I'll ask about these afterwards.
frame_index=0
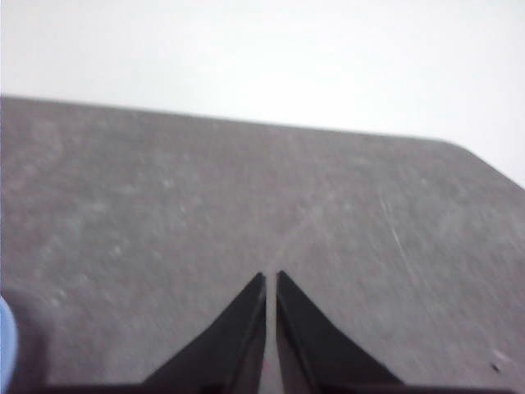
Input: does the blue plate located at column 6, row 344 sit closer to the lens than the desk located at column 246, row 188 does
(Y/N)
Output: Y
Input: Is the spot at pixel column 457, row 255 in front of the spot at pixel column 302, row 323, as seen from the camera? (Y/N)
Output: N
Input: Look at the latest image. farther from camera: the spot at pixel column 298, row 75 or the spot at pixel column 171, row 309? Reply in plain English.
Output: When the spot at pixel column 298, row 75 and the spot at pixel column 171, row 309 are compared by camera distance, the farther is the spot at pixel column 298, row 75.
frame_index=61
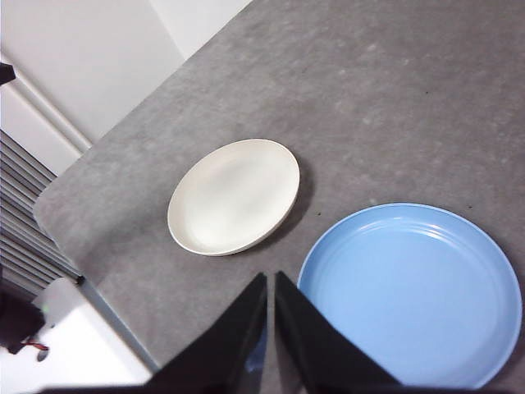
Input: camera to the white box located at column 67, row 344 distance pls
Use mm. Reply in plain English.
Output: The distance from the camera to the white box located at column 67, row 344 is 493 mm.
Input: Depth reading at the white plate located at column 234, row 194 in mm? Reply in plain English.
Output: The white plate located at column 234, row 194 lies at roughly 537 mm from the camera.
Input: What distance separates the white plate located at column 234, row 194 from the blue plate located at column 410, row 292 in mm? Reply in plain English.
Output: The direct distance between the white plate located at column 234, row 194 and the blue plate located at column 410, row 292 works out to 274 mm.
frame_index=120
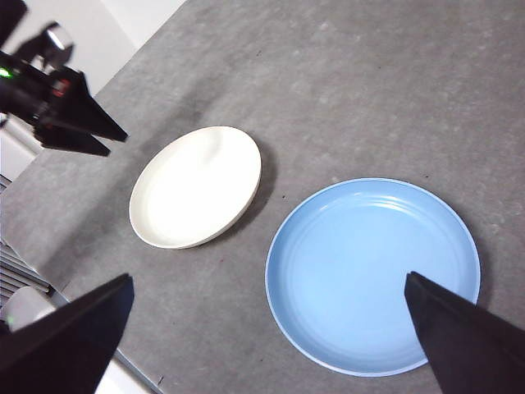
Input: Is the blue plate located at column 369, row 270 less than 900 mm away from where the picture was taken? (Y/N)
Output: Y
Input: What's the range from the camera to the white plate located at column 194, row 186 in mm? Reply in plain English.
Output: Looking through the camera, the white plate located at column 194, row 186 is about 526 mm away.
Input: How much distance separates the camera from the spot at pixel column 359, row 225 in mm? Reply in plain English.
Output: Seen from the camera, the spot at pixel column 359, row 225 lies at a depth of 397 mm.
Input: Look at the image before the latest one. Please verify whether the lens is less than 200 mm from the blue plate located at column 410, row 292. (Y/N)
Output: N
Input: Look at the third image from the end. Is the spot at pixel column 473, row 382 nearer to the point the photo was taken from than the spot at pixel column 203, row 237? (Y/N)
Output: Y
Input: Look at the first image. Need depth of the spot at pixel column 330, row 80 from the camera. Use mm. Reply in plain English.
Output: Measured from the camera, the spot at pixel column 330, row 80 is 695 mm away.
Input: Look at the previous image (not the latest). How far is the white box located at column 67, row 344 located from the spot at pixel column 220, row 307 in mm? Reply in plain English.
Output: The real-world distance between the white box located at column 67, row 344 and the spot at pixel column 220, row 307 is approximately 227 mm.
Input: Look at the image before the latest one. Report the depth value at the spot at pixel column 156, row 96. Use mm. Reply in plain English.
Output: The camera sees the spot at pixel column 156, row 96 at a depth of 815 mm.
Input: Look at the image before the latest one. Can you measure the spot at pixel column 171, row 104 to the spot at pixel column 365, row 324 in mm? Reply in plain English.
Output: Measured in 3D, the distance from the spot at pixel column 171, row 104 to the spot at pixel column 365, row 324 is 595 mm.
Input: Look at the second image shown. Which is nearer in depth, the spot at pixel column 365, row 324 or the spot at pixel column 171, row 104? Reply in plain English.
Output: In the comparison between the spot at pixel column 365, row 324 and the spot at pixel column 171, row 104, the closer to the camera is the spot at pixel column 365, row 324.
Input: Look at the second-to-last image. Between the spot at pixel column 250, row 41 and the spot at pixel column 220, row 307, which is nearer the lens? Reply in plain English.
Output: Between the spot at pixel column 250, row 41 and the spot at pixel column 220, row 307, the nearer to the camera turns out to be the spot at pixel column 220, row 307.
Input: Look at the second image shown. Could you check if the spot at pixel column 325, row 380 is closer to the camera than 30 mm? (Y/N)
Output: N
